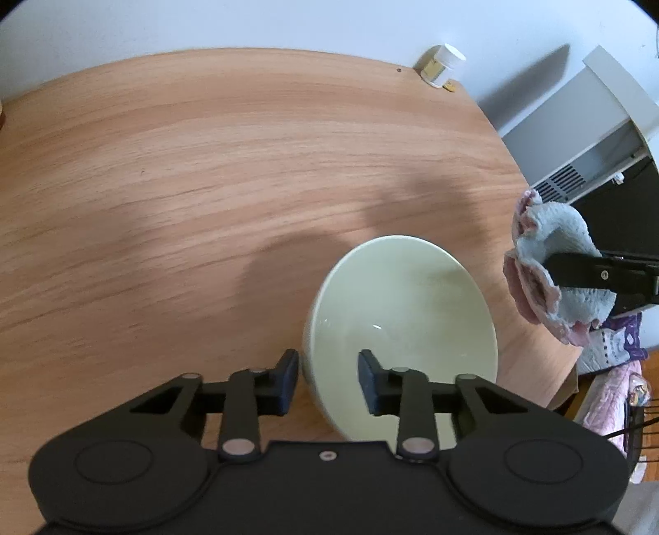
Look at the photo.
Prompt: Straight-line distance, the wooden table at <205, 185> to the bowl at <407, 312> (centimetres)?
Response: 15.3

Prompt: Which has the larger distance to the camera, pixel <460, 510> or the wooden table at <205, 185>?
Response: wooden table at <205, 185>

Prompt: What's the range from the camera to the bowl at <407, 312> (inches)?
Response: 6.9

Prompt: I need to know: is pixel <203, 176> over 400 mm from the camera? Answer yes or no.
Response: no

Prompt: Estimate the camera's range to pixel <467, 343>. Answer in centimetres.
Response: 16.7

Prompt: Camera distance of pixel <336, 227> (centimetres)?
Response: 21.5

